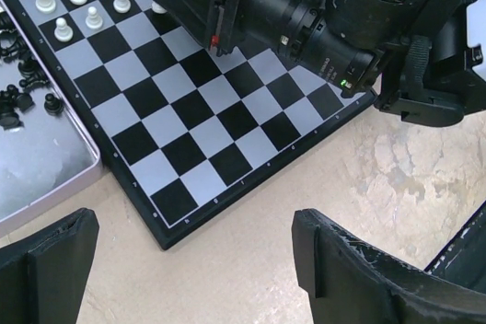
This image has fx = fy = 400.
How far are the fingers' ends from the board @ (202, 120)? (in inches)
Answer:
9.2
